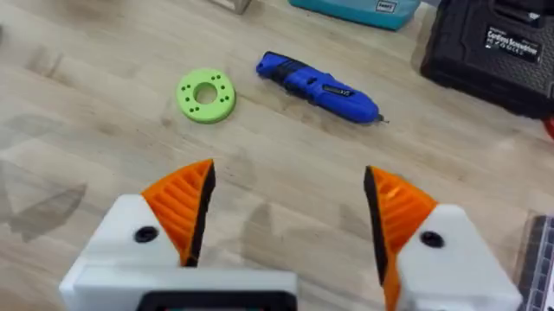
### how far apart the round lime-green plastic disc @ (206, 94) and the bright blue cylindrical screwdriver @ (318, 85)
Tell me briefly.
7.1 in or so.

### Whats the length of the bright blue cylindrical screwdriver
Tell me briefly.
Around 8.7 in, longest side.

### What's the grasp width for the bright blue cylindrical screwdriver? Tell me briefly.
Just about 2.0 in.

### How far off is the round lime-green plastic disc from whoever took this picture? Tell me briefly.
It's 20.0 in away.

